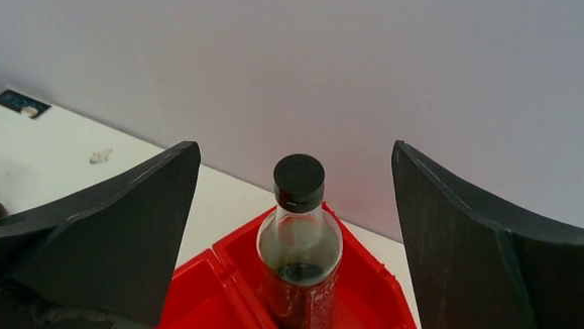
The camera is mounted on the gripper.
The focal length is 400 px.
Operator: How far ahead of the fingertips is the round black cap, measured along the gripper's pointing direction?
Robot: 48 millimetres.
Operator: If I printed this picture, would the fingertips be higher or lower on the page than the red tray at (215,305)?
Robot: Higher.
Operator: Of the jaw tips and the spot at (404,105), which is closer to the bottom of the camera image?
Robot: The jaw tips.
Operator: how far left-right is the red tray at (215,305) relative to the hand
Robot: Left 97 millimetres.
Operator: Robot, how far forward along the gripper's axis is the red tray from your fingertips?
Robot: 21 millimetres.
